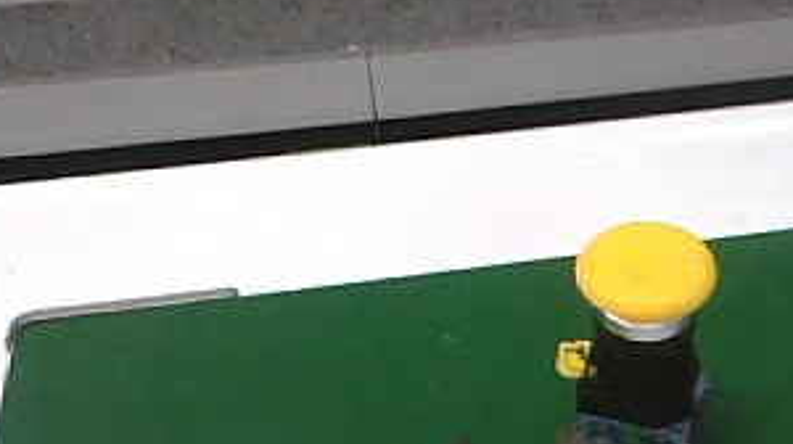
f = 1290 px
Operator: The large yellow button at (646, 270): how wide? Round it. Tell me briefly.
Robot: It's about 4 cm across.
